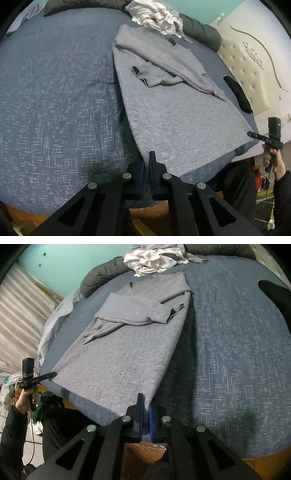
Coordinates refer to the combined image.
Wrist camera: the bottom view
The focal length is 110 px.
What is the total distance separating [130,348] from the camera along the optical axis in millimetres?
257

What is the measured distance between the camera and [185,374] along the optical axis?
8.45 inches

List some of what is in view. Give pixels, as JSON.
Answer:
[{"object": "person wore black sleeves", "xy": [11, 431]}]

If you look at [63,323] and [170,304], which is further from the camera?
[63,323]

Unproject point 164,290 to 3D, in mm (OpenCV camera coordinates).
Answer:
(82, -317, 366)

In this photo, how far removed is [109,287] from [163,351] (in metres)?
0.932

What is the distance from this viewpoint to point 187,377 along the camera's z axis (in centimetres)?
20.9

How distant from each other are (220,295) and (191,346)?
244 millimetres

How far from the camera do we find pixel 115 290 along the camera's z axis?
61.7 cm

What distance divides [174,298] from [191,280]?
0.169 m

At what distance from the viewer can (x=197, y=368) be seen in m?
0.207

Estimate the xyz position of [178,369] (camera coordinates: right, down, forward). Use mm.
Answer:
(69, 1, 223)

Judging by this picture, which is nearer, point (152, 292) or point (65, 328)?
point (152, 292)

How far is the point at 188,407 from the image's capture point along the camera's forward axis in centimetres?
18.2

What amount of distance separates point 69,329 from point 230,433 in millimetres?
1031

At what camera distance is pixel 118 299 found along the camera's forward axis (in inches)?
18.41

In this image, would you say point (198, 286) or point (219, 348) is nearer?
point (219, 348)

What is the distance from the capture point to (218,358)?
7.52 inches
